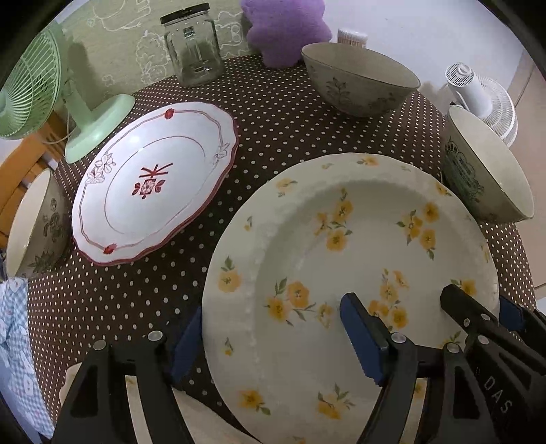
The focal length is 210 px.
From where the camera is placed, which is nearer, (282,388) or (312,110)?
(282,388)

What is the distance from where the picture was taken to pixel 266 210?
0.12 meters

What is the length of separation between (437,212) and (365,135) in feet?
0.37

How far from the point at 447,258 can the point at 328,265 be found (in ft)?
0.30

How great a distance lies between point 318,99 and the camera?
20.9 cm

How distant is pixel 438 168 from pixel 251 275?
0.721 ft

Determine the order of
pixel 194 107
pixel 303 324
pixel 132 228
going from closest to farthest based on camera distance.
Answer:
pixel 303 324
pixel 132 228
pixel 194 107

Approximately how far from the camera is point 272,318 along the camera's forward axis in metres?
0.10

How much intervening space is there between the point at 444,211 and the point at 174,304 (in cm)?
20.0

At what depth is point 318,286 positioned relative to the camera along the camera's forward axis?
0.12m

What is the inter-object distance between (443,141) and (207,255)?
305 mm

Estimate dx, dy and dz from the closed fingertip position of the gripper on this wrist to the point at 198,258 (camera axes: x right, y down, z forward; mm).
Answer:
(-53, -21, 9)

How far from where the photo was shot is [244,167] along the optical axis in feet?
0.55

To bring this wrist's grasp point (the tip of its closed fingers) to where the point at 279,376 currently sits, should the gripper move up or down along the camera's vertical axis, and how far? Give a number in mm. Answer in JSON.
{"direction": "down", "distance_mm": 34}

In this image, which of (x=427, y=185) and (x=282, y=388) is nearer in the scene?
(x=282, y=388)

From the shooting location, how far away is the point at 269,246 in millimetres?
109

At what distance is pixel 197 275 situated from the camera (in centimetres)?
13.4

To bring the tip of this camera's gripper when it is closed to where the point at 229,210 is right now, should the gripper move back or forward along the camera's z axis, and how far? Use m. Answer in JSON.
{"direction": "forward", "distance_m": 0.022}

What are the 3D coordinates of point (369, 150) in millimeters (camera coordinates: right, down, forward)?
(90, -83, 174)

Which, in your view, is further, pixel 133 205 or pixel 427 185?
pixel 133 205

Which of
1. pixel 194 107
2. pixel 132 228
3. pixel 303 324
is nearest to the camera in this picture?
pixel 303 324

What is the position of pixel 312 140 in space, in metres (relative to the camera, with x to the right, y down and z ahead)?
(0.035, -0.091, 0.179)

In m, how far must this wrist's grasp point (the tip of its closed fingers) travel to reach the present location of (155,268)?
0.09

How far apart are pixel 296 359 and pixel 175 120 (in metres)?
0.23

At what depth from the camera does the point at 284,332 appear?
4.16 inches

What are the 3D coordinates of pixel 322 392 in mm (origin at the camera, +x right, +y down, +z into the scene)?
(26, 85, 91)

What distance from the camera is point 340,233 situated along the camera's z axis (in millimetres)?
131
